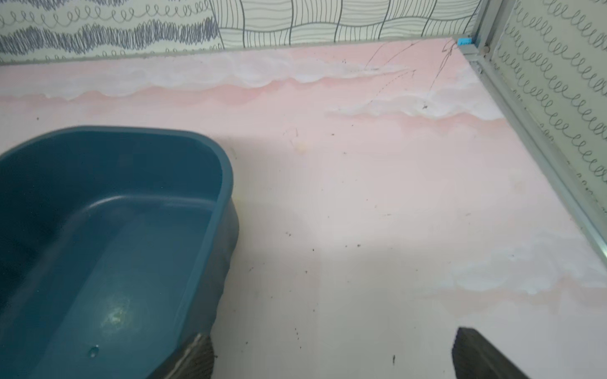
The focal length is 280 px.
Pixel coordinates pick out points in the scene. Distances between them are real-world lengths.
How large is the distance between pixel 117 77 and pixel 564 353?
52.6 centimetres

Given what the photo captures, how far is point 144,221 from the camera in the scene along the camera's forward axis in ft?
0.826

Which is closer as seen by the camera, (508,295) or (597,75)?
(508,295)

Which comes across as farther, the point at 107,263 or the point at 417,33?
the point at 417,33

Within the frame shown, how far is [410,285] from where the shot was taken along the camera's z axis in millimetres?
201

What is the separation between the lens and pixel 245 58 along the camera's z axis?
1.309 feet

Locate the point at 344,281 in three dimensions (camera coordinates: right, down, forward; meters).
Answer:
(0.031, 0.063, 0.207)

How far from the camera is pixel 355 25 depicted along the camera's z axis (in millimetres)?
428

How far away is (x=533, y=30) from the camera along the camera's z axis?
1.007 feet

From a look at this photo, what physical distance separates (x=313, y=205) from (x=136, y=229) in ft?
0.486

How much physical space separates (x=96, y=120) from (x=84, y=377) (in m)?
0.258

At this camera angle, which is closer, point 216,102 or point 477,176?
point 477,176

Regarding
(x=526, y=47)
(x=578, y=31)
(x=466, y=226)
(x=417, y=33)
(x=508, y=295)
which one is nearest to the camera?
(x=508, y=295)

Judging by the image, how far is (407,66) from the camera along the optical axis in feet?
1.210

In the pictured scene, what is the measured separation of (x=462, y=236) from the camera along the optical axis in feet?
0.721

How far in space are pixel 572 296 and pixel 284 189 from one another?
0.235 m

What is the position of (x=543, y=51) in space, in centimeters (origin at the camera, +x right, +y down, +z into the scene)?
(27.6, -14.8, 29.6)

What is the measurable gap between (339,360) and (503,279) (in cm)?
13.3

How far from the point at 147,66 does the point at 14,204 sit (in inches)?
9.92

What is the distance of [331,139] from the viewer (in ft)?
0.970

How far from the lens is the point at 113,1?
40.6 centimetres

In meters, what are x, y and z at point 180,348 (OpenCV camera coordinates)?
(-0.035, 0.043, 0.086)

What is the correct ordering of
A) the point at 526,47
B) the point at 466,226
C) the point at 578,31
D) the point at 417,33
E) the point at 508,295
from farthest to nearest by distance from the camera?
the point at 417,33, the point at 526,47, the point at 578,31, the point at 466,226, the point at 508,295
